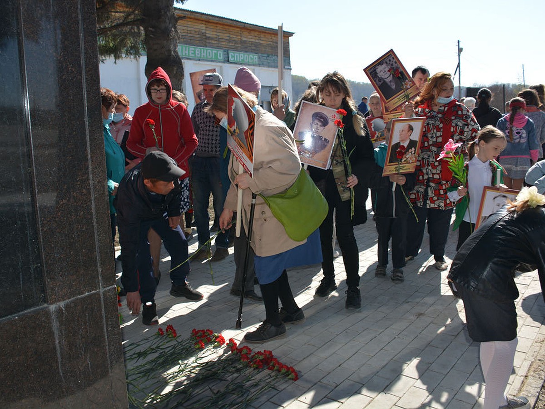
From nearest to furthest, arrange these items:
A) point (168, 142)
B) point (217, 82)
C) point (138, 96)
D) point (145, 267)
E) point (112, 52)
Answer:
point (145, 267) → point (168, 142) → point (217, 82) → point (112, 52) → point (138, 96)

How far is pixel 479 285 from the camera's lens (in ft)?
9.41

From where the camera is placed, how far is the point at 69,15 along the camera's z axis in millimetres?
2506

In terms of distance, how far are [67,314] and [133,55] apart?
940cm

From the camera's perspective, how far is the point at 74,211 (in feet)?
8.52

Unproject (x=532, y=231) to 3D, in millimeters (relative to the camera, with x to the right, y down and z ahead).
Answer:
(1437, 149, 2762)

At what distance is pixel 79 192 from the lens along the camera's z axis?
2.61m

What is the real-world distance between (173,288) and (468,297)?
125 inches

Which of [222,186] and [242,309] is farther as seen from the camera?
[222,186]

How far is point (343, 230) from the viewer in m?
4.79

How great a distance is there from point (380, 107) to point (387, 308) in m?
4.21

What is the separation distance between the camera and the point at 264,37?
3045 cm

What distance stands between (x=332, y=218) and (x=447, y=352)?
65.7 inches

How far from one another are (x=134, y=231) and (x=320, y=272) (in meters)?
2.63

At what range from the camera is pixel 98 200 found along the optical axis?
2.70 meters

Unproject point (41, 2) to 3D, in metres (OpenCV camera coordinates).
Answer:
(-1.11, -0.97, 2.40)

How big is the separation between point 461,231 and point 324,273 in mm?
1554

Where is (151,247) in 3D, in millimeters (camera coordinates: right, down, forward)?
(-1311, 472, 5434)

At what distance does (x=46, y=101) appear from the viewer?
246cm

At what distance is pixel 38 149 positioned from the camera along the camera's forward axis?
244cm

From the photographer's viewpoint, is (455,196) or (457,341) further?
(455,196)

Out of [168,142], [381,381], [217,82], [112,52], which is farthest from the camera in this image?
[112,52]
